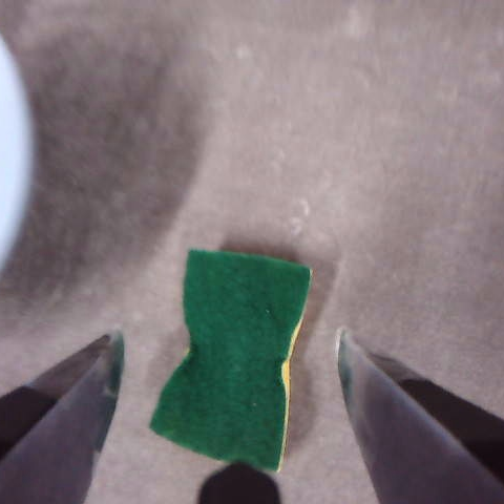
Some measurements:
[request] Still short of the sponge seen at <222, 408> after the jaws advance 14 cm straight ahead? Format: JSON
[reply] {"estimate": false}
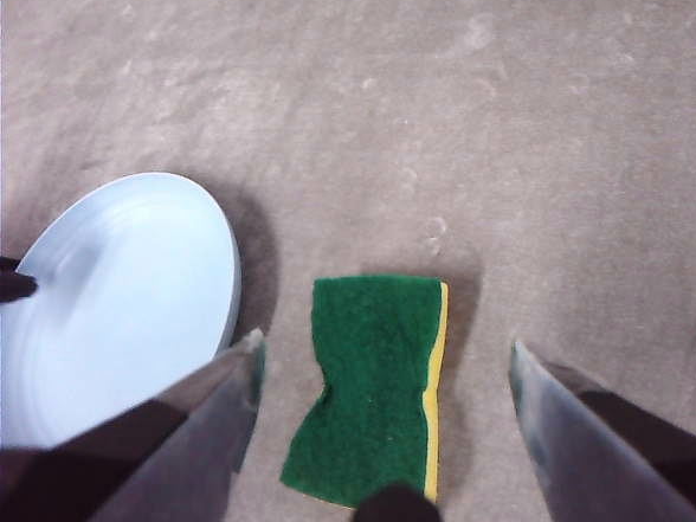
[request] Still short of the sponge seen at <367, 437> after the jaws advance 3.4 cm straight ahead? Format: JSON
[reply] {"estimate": true}
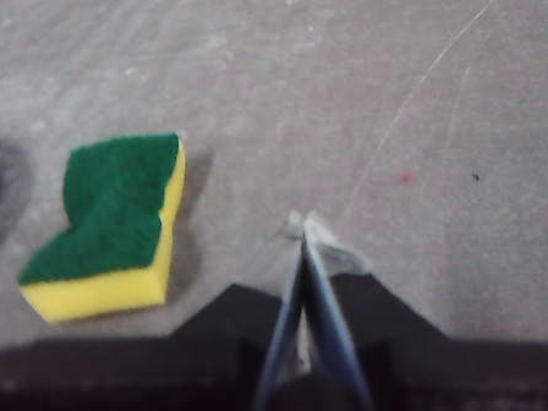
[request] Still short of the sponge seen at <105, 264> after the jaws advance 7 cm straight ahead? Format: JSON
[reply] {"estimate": true}
